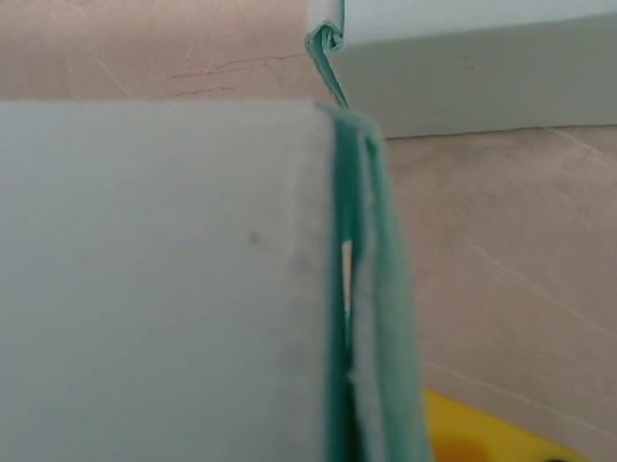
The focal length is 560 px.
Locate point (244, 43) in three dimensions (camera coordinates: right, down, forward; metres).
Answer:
(-0.019, -0.055, 0.160)

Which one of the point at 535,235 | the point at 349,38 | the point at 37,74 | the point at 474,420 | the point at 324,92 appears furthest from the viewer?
the point at 37,74

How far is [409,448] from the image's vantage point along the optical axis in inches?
2.85

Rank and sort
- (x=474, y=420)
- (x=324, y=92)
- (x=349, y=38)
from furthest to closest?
(x=324, y=92) → (x=349, y=38) → (x=474, y=420)

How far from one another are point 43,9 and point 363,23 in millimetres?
138

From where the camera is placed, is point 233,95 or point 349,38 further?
point 233,95

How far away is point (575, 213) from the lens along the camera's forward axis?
121 millimetres

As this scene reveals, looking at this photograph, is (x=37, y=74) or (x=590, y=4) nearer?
(x=590, y=4)

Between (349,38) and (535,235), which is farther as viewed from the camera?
(535,235)

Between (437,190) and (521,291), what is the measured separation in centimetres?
3.0

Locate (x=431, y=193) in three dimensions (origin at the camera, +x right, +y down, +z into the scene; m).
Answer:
(0.029, -0.009, 0.131)

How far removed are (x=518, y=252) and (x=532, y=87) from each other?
0.119 ft

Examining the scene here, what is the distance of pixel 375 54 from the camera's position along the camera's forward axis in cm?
10.4

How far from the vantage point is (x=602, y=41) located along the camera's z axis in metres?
0.10

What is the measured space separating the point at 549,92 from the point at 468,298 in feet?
0.15

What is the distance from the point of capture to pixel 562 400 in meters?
0.11

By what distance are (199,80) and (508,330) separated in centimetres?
10.7

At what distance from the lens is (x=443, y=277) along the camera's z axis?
4.93 inches

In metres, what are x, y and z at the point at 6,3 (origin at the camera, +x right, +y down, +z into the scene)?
(-0.106, -0.080, 0.194)

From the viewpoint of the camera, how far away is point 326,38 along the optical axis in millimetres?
104

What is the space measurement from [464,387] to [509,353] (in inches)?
0.47

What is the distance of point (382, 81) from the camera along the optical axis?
0.11 metres

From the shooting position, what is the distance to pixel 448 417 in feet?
0.24
